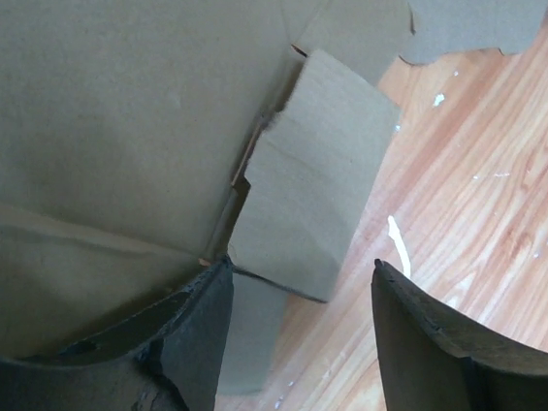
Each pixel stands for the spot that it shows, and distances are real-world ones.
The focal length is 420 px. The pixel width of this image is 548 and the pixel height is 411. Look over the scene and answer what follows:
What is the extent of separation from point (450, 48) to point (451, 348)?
0.517 ft

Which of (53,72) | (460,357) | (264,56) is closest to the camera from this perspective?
(460,357)

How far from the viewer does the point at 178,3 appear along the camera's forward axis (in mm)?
158

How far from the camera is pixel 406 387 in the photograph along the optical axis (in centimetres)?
9.3

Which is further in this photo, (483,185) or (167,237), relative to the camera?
(483,185)

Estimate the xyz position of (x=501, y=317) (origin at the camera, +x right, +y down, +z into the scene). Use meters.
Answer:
(0.112, 0.055, 0.195)

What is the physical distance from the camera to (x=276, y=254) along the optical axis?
0.16 metres

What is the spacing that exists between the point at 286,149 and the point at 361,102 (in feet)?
0.12

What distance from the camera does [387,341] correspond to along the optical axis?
0.374 feet

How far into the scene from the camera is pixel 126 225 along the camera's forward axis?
0.509 ft

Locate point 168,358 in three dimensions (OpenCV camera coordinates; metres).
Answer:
(-0.019, 0.027, 0.075)

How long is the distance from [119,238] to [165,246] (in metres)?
0.02

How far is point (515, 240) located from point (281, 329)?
123 millimetres

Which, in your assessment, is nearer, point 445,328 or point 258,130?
point 445,328

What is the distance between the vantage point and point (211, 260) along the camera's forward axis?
163 millimetres

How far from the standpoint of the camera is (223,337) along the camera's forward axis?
0.13 meters

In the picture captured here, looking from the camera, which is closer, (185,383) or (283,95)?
(185,383)

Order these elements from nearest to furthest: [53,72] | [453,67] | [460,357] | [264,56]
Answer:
[460,357] < [53,72] < [264,56] < [453,67]

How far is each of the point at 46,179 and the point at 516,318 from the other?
21.3 centimetres

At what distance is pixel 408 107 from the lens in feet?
0.60

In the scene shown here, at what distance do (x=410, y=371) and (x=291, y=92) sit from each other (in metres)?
0.11

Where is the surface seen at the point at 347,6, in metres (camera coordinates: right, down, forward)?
(0.030, -0.080, 0.169)

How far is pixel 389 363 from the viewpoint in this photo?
0.11 metres
